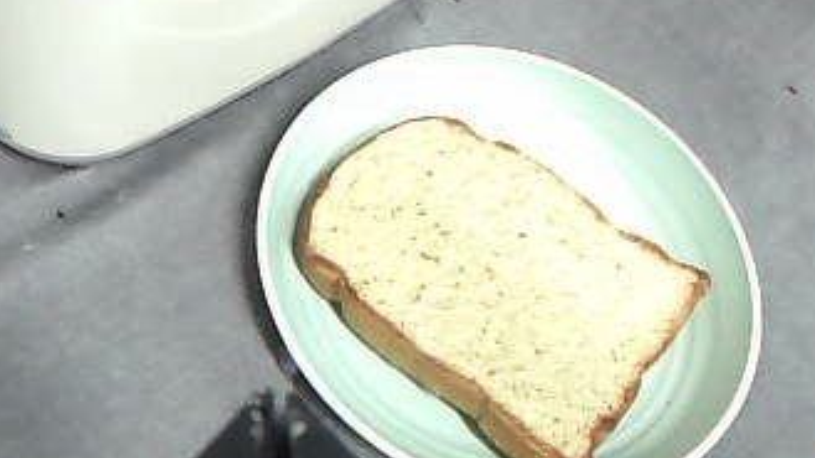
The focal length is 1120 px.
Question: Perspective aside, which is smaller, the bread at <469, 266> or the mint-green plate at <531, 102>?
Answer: the bread

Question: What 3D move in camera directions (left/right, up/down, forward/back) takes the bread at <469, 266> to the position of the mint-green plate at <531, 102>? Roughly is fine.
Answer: right 0.04 metres, up 0.07 metres and forward 0.06 metres

